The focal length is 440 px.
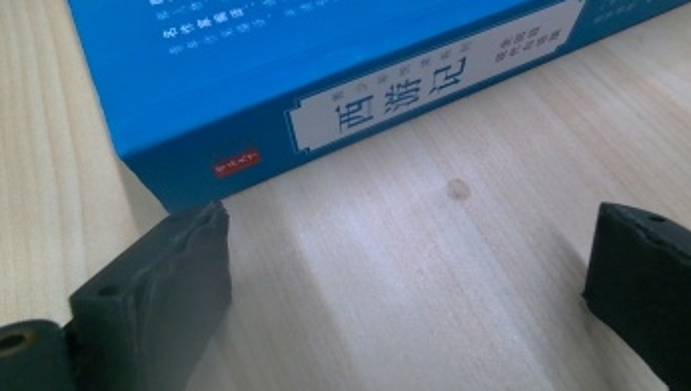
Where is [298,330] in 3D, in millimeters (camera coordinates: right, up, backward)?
(-10, -30, -97)

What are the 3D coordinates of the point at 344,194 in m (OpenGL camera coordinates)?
(0.000, 0.000, -0.114)

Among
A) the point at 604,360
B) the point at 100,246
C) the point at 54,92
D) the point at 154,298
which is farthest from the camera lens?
the point at 54,92

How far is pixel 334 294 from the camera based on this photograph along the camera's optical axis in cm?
10.1

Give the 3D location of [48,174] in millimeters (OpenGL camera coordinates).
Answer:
(-81, 6, -123)

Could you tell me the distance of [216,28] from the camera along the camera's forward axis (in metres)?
0.099

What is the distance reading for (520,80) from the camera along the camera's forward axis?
0.130 m

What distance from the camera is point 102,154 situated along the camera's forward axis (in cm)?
12.5

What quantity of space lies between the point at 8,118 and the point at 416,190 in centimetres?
12.2

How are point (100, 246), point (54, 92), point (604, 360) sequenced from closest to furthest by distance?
point (604, 360), point (100, 246), point (54, 92)

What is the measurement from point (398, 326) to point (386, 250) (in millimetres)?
18

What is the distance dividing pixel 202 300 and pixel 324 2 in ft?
0.234

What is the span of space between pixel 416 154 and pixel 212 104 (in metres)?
0.055

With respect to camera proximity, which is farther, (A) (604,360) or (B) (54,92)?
(B) (54,92)

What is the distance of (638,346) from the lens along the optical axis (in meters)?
0.072

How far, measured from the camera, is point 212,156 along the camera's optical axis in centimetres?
9.9

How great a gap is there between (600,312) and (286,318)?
0.225 ft

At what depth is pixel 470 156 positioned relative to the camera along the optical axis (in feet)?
0.385

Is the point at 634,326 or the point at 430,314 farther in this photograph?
the point at 430,314

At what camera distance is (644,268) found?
70 millimetres

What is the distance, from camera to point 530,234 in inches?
4.14

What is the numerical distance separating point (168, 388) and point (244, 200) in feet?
0.180

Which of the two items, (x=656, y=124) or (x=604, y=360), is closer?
(x=604, y=360)
